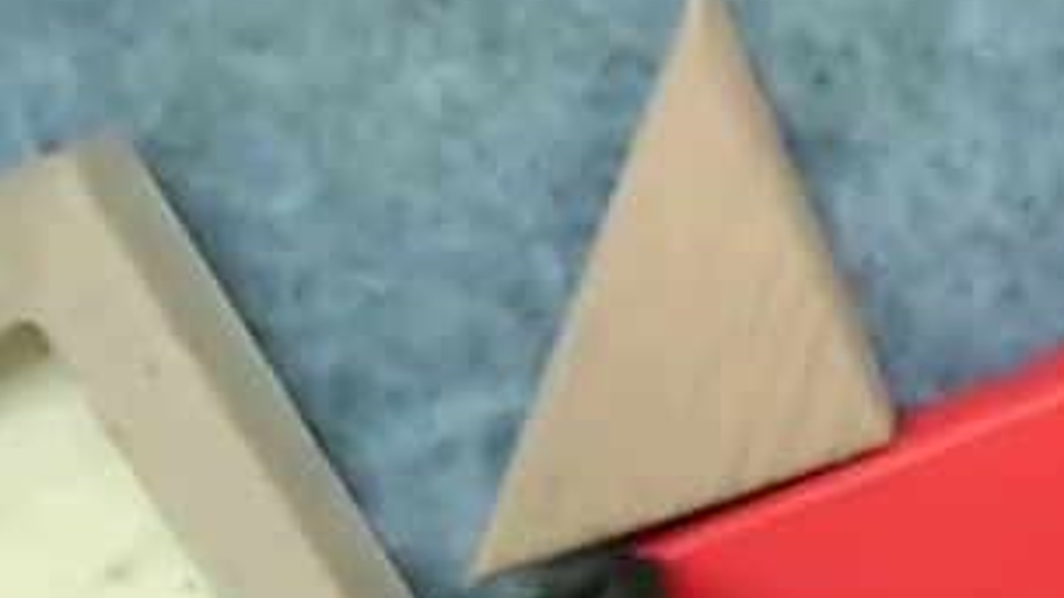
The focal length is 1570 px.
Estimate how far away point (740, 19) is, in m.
0.11
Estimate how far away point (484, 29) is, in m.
0.11
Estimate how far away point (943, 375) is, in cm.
11.5
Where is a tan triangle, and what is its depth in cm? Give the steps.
Pixel: (708, 375)
Endpoints: (583, 277), (887, 394)
Size in the image = sqrt((887 - 583)^2 + (394 - 277)^2) = 326 px
Real size: about 2.3 cm
Distance = focal length * real size / size in the image = 1570 * 2.3 / 326 = 11.1 cm
